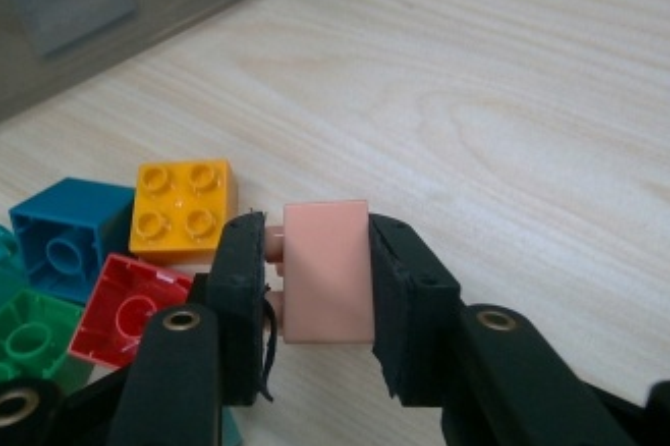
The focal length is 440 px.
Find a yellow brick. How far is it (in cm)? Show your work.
Pixel: (182, 210)
Edges: (182, 161), (182, 261)
Size in pixels = 261 - 161 = 100 px
Real size ≈ 3.4 cm
Depth = focal length × real size / size in pixels = 440 × 3.4 / 100 = 15.0 cm
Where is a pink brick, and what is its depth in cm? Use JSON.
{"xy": [328, 271], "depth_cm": 9.5}
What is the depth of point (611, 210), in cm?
14.8
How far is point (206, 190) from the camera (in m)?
0.14
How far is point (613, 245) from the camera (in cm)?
14.4
